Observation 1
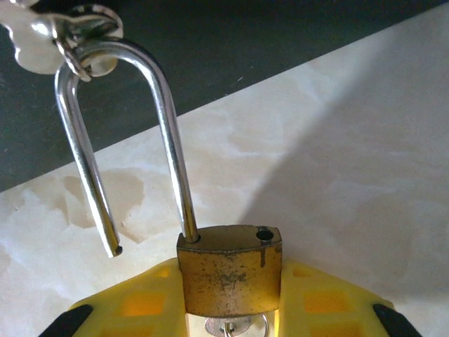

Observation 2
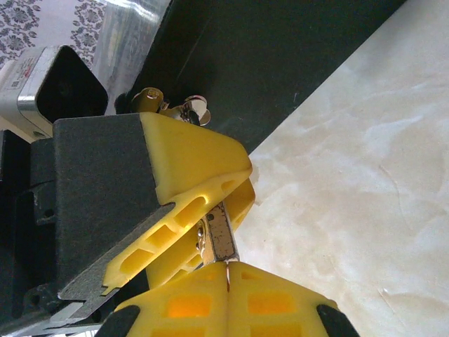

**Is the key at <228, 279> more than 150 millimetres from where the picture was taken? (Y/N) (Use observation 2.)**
N

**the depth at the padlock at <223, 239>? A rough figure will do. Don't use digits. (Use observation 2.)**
ninety-one millimetres

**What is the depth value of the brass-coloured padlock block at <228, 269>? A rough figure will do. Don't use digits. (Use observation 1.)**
seventy-nine millimetres

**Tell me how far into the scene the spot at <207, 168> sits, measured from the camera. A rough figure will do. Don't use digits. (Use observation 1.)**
one hundred six millimetres

